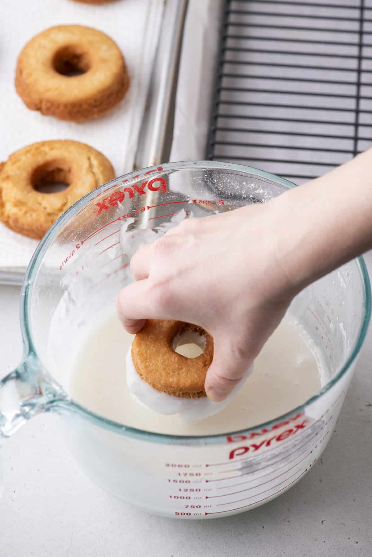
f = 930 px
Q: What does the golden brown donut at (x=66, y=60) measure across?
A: 7.8 cm
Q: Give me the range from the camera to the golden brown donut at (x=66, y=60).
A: 68.3 cm
